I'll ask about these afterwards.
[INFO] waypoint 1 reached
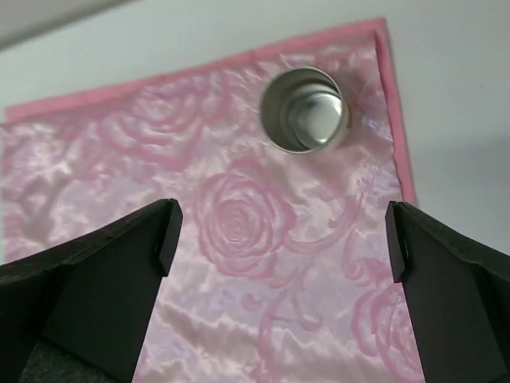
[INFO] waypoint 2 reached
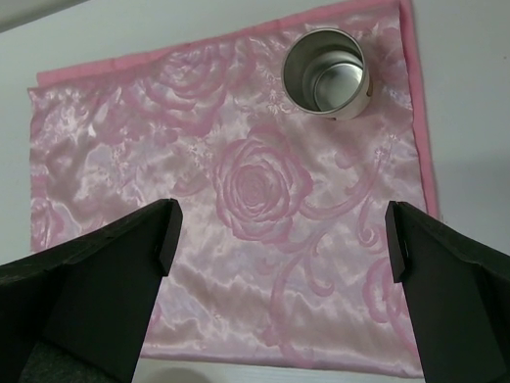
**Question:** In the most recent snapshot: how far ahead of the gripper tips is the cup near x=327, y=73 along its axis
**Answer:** Roughly 256 millimetres.

